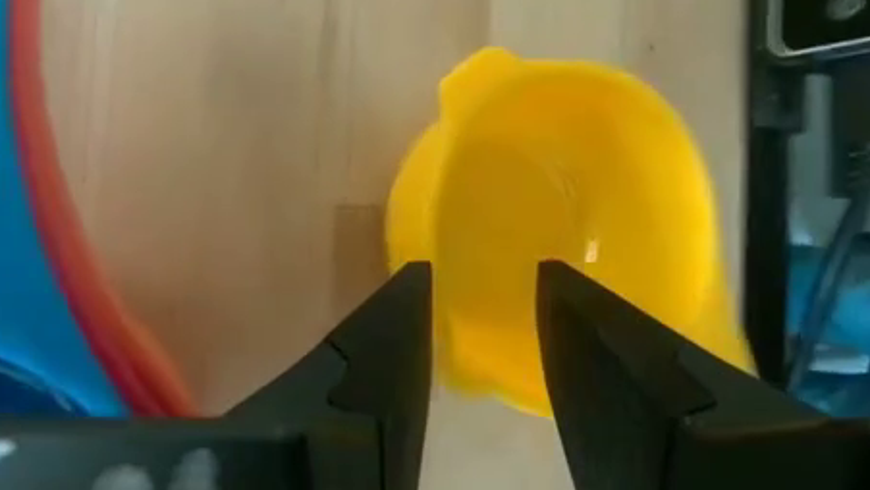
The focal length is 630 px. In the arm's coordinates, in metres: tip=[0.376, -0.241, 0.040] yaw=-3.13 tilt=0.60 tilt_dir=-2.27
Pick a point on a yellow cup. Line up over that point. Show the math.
Yellow cup: at (552, 170)
Where the gripper would land: (397, 278)
Offset right in the image ≈ 0.039 m
Offset up in the image ≈ 0.027 m
Image right, in the arm's axes = (cos(yaw), sin(yaw)) = (cos(-3.13), sin(-3.13)) = (-1.000, -0.012)
Image up, in the arm's axes = (-sin(yaw), cos(yaw)) = (0.012, -1.000)
Move = offset right * image right + offset up * image up = 0.039 * (-1.000, -0.012) + 0.027 * (0.012, -1.000) = (-0.039, -0.027) m
Target = tip + move = (0.376, -0.241) + (-0.039, -0.027) = (0.337, -0.268) m
Length of the move = sqrt((-0.039)^2 + (-0.027)^2) = 0.047 m
Lined up to begin with (within 0.02 m)? 0.047 >= 0.02, so no
